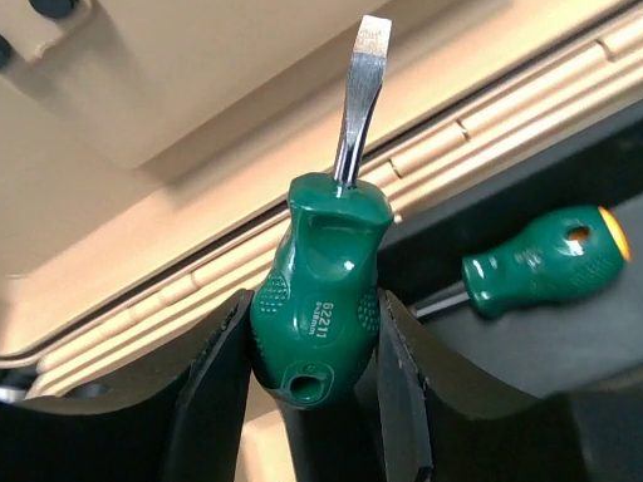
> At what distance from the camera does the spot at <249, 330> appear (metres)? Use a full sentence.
From the viewpoint of this photo, the spot at <249, 330> is 0.117 metres away.
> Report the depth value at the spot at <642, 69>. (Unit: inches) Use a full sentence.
The camera sees the spot at <642, 69> at a depth of 6.8 inches.
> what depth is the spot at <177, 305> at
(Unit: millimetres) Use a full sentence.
The spot at <177, 305> appears at a camera distance of 235 millimetres.
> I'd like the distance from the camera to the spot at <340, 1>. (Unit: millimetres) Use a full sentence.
The depth of the spot at <340, 1> is 167 millimetres.
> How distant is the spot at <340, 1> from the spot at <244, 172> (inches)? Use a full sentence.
Going straight from the spot at <244, 172> to the spot at <340, 1> covers 3.4 inches.
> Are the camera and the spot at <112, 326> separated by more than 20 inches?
no
